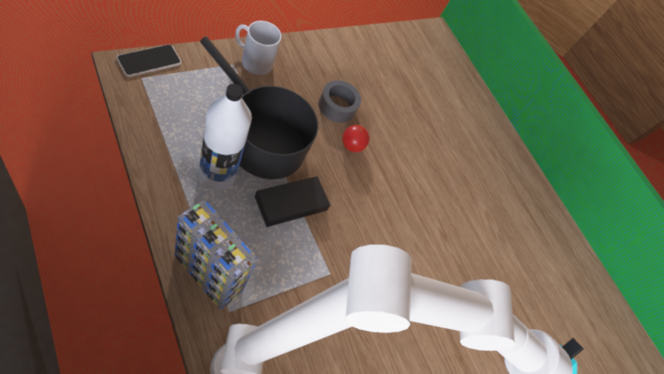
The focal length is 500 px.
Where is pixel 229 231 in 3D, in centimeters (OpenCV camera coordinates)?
(-18.8, 8.1, 92.6)

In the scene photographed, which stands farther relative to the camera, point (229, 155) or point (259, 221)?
point (259, 221)

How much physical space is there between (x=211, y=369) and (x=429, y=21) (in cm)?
131.6

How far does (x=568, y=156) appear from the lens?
4.713ft

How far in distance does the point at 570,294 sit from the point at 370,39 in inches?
37.04

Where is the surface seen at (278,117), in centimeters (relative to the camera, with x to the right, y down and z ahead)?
(-14.1, -18.2, 132.6)

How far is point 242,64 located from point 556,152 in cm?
93.4

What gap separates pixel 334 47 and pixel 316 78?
150mm

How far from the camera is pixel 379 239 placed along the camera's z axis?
124.4 centimetres

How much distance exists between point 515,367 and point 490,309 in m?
0.179

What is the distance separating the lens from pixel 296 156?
45.99 inches

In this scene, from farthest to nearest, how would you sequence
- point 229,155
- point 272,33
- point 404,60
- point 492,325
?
point 404,60
point 272,33
point 229,155
point 492,325

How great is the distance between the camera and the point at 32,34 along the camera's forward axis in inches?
83.32

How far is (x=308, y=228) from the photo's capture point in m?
1.198

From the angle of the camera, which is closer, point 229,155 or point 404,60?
point 229,155

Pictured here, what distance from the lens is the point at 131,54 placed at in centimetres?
128.4

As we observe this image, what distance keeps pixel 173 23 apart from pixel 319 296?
209.5 cm

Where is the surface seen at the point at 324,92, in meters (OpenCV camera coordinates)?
(-0.019, -0.255, 1.361)

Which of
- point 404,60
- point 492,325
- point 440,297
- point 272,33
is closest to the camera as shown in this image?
point 440,297

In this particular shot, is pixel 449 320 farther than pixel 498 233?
No

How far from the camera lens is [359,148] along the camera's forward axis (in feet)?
4.309

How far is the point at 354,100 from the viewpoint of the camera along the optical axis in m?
1.389

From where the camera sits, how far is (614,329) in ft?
4.334
